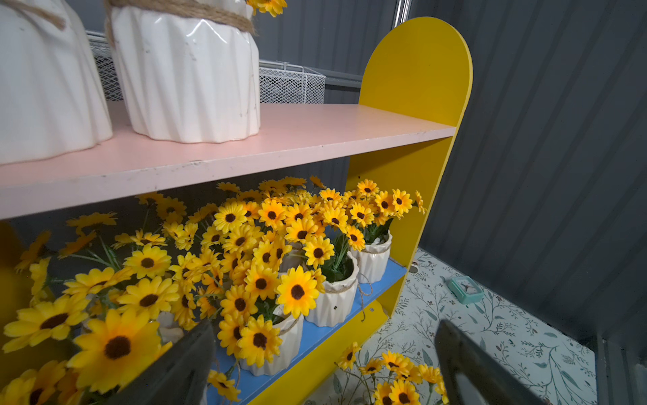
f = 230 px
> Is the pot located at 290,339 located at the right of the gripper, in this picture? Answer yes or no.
No
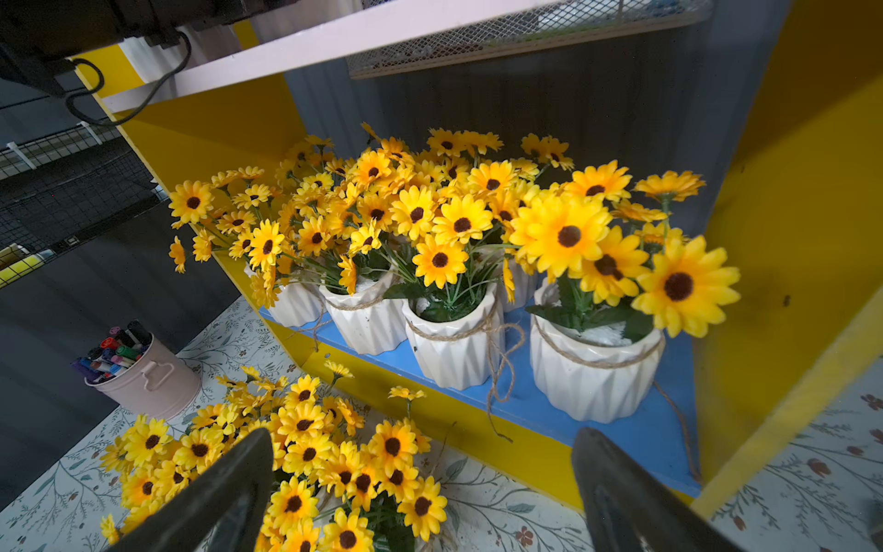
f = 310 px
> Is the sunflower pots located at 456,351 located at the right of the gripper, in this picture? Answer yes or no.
Yes
